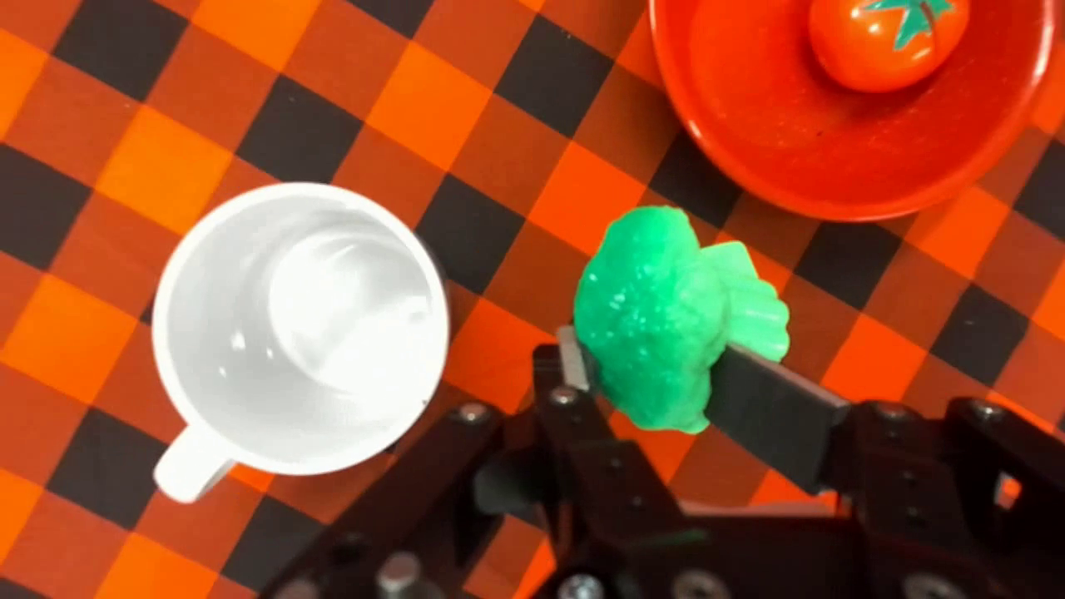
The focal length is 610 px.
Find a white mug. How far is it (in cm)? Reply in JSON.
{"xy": [300, 334], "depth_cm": 27.2}
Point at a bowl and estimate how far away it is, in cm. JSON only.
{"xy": [819, 171], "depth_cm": 27.9}
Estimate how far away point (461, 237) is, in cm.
28.2
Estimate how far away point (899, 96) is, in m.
0.29
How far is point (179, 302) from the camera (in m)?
0.20
